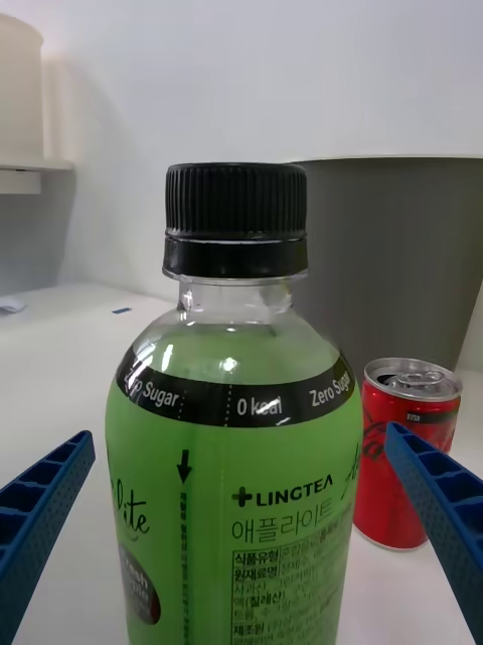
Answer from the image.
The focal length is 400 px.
> Tell me how far it is between the spot at (x=94, y=263) and the spot at (x=421, y=335). I need it in inches.
30.3in.
> From where this photo was taken, how far away is the spot at (x=302, y=304)? I need it in inches.
13.4in.
> The spot at (x=331, y=188) vs the spot at (x=134, y=149), which is nearer the lens?
The spot at (x=331, y=188).
> So which is further, the spot at (x=112, y=574) or the spot at (x=421, y=335)?
The spot at (x=421, y=335).
> How far from the camera would you say the spot at (x=94, y=263) is? I need it in inches.
35.4in.
> Please verify whether the lens is less than 10in from the spot at (x=383, y=396).
Yes.
